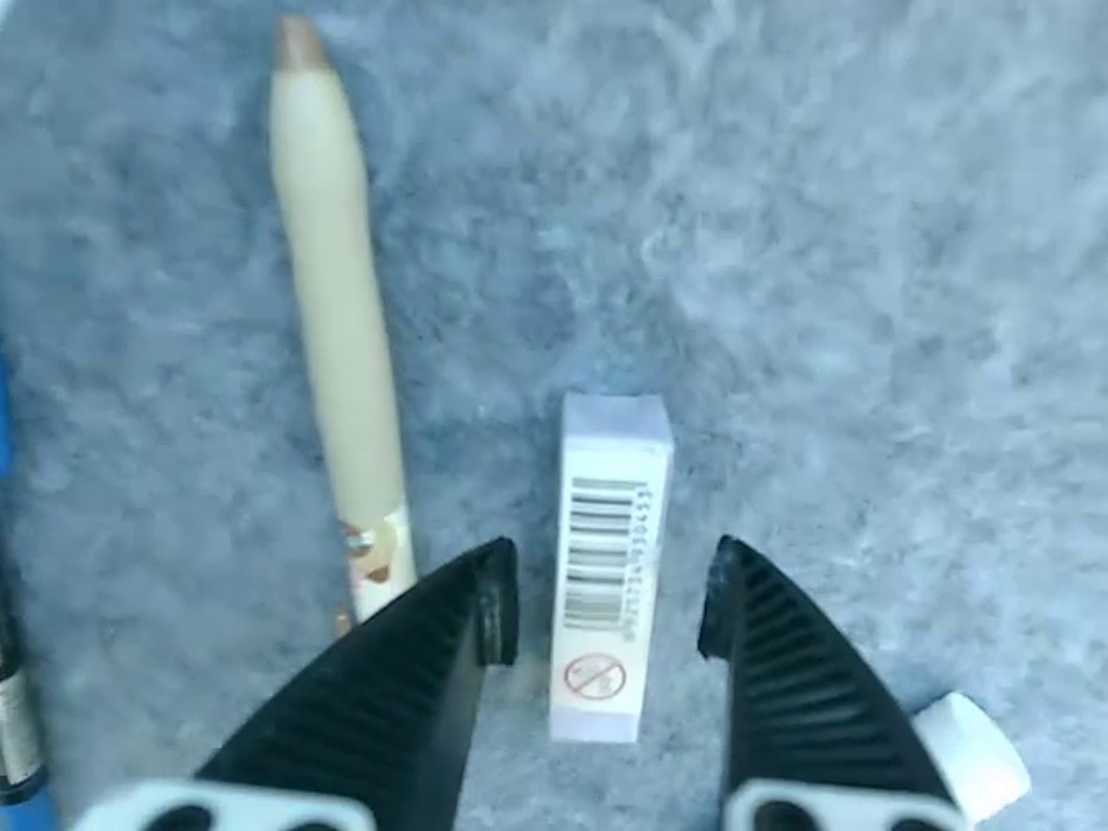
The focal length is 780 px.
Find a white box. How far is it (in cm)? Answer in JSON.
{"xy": [615, 478], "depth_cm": 11.1}
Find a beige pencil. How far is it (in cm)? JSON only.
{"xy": [338, 345], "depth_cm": 11.2}
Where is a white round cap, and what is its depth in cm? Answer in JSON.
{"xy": [970, 750], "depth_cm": 14.2}
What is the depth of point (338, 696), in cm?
9.1
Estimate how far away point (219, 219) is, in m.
0.11
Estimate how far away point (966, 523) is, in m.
0.13
